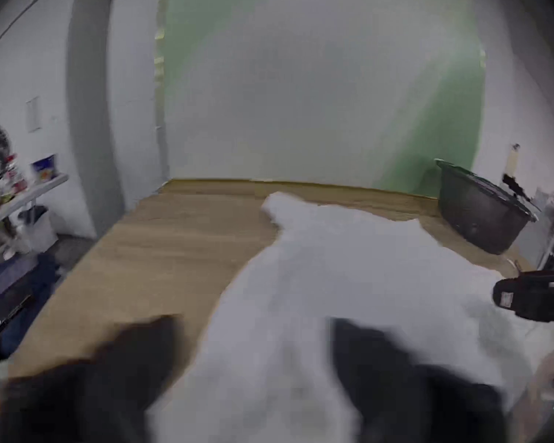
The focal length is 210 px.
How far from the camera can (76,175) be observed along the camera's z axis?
1.00m

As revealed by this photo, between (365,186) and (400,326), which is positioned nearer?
(400,326)

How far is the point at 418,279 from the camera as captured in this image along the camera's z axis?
0.867 ft

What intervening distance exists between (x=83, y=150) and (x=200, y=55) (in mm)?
1346

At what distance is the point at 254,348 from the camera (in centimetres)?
16.9

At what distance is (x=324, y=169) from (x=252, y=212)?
27.9 centimetres

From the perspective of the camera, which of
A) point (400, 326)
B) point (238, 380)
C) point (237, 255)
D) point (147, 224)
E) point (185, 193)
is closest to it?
point (238, 380)

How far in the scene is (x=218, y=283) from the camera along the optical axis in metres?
0.24

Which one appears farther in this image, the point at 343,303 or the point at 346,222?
the point at 346,222

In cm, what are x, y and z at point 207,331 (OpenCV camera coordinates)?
(-6.7, 10.9, 18.0)

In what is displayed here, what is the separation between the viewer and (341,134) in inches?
20.92

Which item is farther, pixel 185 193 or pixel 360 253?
pixel 185 193

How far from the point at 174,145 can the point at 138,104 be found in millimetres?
649

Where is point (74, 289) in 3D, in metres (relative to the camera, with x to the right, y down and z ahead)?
(-0.263, 0.090, 0.176)

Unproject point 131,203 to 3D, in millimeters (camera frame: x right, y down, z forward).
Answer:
(-883, -113, 1070)

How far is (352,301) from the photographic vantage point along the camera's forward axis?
0.23 meters

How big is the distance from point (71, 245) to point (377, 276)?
2.09m

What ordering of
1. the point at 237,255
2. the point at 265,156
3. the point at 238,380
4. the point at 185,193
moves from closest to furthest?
the point at 238,380 → the point at 237,255 → the point at 185,193 → the point at 265,156

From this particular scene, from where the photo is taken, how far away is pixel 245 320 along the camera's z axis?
0.19 m

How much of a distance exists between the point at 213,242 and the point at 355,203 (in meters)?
0.37

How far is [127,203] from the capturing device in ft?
3.50

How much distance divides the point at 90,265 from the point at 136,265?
0.08 m

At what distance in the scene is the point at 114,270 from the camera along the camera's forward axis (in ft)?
0.73
